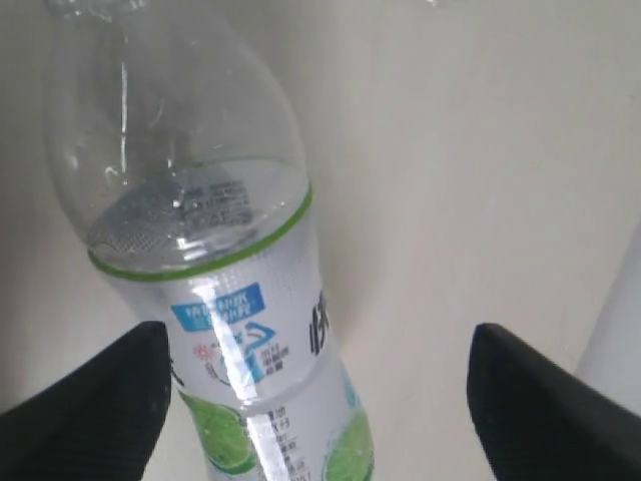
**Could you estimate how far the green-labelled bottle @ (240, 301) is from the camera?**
The depth is 13.3 cm.

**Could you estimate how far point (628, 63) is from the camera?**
The depth is 25.1 cm.

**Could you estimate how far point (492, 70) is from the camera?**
The depth is 22.1 cm.

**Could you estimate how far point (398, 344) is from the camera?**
The depth is 26.7 cm.

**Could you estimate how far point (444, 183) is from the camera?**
The depth is 23.6 cm.

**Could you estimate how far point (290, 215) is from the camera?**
The depth is 13.7 cm.

